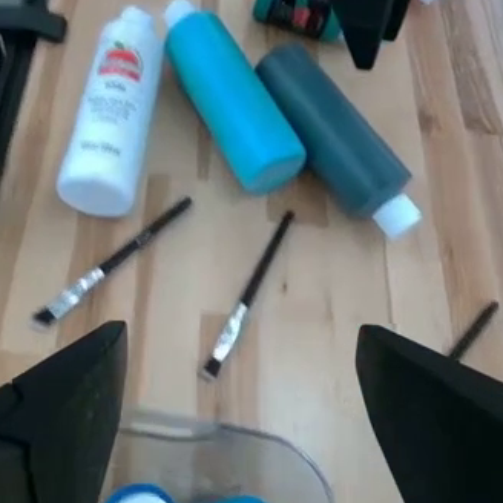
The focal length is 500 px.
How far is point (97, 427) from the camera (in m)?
0.084
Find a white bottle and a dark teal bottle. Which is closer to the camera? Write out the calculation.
White bottle: pixel (108, 117), depth ~ 31.2 cm
Dark teal bottle: pixel (338, 131), depth ~ 34.7 cm
Depths: 31.2 < 34.7
Answer: white bottle
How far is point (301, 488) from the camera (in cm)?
28.8
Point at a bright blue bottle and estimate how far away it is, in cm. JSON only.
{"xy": [232, 97], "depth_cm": 34.4}
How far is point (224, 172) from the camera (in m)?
0.368
